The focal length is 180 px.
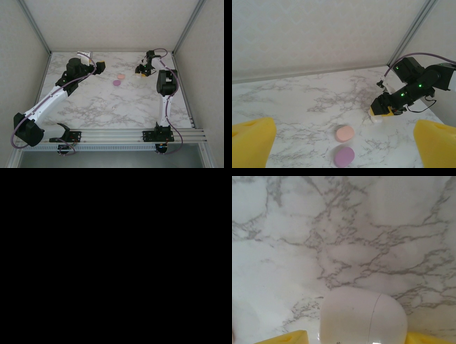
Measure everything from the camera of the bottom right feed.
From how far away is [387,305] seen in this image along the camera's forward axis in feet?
0.268

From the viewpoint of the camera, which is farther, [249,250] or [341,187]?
[249,250]

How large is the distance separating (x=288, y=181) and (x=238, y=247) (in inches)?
2.46

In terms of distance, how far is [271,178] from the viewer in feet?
0.337

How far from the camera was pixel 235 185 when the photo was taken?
11.6 centimetres

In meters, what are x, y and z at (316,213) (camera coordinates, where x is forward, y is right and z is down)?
(0.095, -0.014, -0.024)

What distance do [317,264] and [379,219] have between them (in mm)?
43

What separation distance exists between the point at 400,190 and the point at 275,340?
8.4 cm

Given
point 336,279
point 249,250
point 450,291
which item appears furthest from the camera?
point 249,250

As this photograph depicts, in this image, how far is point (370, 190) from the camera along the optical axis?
8.1 centimetres

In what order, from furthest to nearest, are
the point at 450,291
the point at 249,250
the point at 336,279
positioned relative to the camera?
the point at 249,250
the point at 336,279
the point at 450,291

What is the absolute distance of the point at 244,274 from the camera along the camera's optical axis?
0.133 meters

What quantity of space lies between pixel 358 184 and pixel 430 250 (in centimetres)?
4.4

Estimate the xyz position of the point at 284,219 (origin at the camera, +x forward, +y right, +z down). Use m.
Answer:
(0.106, -0.034, -0.023)

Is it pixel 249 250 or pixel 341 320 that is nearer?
pixel 341 320

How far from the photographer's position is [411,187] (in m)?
0.073

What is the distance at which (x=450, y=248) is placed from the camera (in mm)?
72

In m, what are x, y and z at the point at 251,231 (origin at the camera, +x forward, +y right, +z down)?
(0.120, -0.060, -0.018)

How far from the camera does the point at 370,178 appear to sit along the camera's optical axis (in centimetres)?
8.0

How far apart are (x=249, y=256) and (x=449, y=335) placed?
5.12 inches

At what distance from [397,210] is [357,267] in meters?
0.034

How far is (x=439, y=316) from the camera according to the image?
0.263 feet

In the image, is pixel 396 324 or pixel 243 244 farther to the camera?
pixel 243 244
